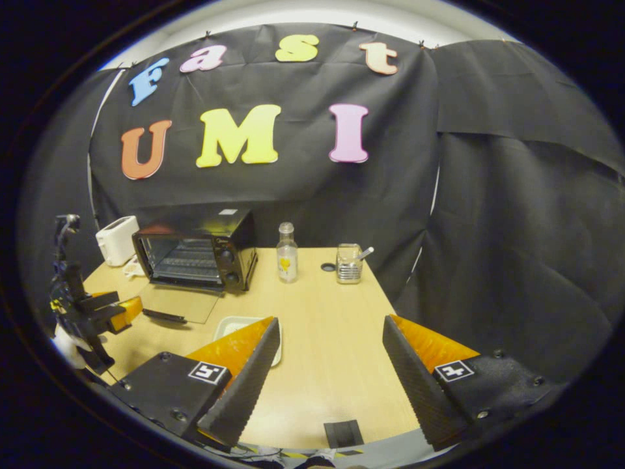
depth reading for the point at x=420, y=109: 28.5 in.
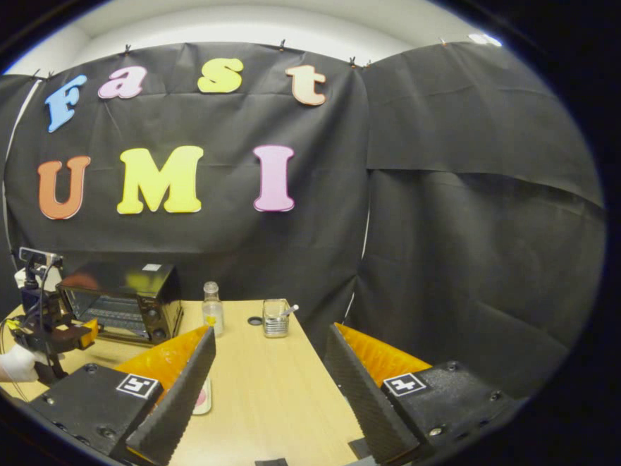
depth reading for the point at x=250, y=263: 35.4 in.
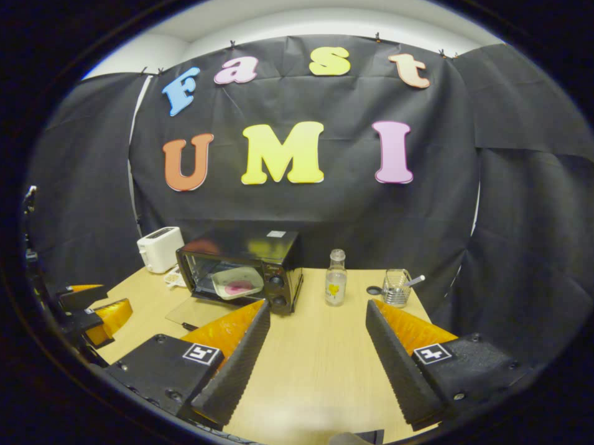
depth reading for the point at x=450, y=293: 31.0 in.
